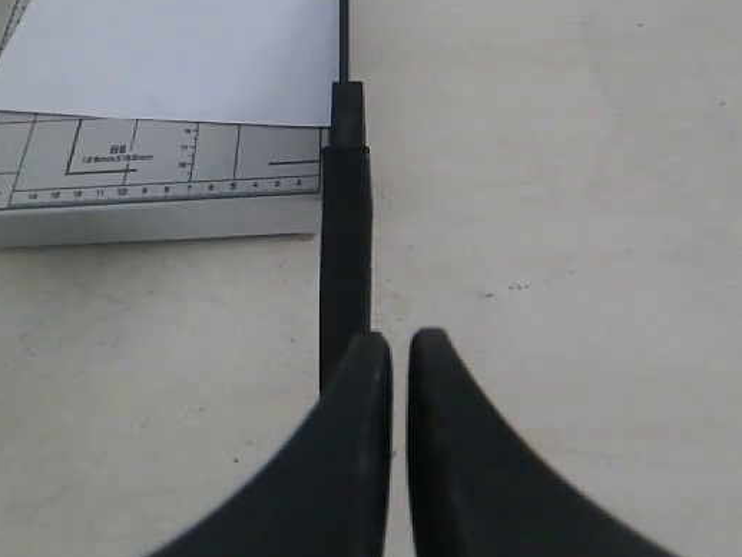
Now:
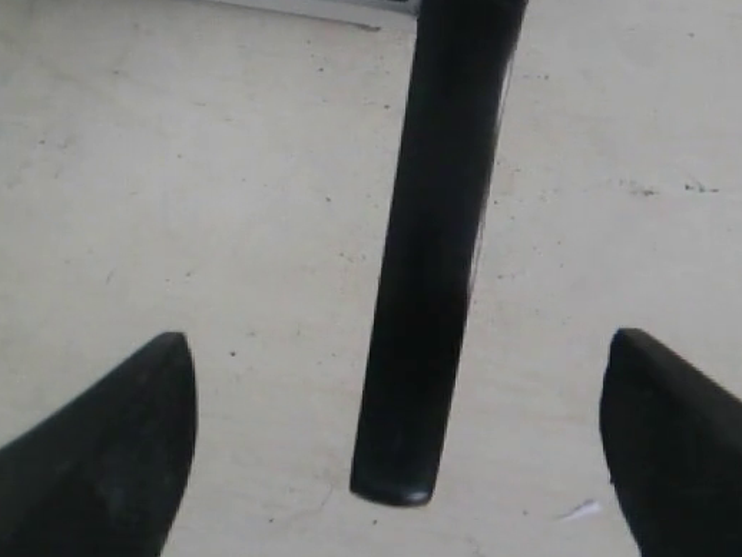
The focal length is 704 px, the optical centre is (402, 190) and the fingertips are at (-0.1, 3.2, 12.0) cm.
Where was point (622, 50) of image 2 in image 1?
[450, 224]
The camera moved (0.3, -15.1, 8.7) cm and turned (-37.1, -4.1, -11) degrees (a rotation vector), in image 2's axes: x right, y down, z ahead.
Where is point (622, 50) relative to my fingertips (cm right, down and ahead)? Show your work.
Match in image 1: (450, 224)
Lens distortion: small
With the camera's turn undone = (450, 224) rotated by (37.1, 4.1, 11) degrees = (560, -272)
Parallax in y = -272 - 50 = -322 px
Pixels from centre = -272 - 190 = -462 px
Depth = (focal length * move down - pixels from centre * move ahead) / parallax = (704 * (-15.1) - (-462) * 8.7) / (-322) = (-10630.4 - (-4019.4)) / (-322) = -6611 / (-322) = 20.5 cm
Right of the camera = (x - centre x) * depth / focal length = (622 - 402) * 20.5 / 704 = 6.4 cm
Down from the camera = (y - centre y) * depth / focal length = (50 - 190) * 20.5 / 704 = -4.1 cm
Offset = (right, down, depth) - fingertips = (6.4, -4.1, 20.5) - (-0.1, 3.2, 12.0) = (6.5, -7.3, 8.5) cm
Between the fingers? no
